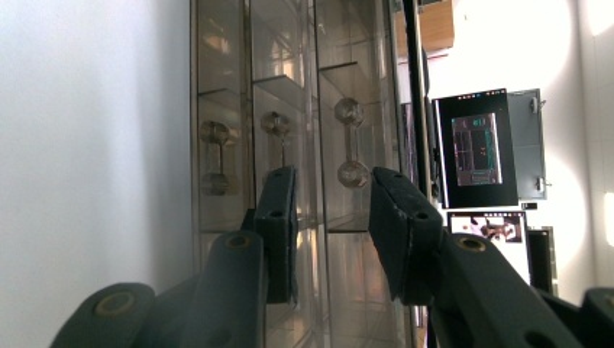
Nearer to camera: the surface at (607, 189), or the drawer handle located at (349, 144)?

drawer handle located at (349, 144)

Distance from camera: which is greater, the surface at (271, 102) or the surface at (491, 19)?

surface at (491, 19)

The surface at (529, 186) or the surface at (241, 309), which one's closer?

surface at (241, 309)

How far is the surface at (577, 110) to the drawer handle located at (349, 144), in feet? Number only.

14.3

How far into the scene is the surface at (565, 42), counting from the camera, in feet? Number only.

10.9

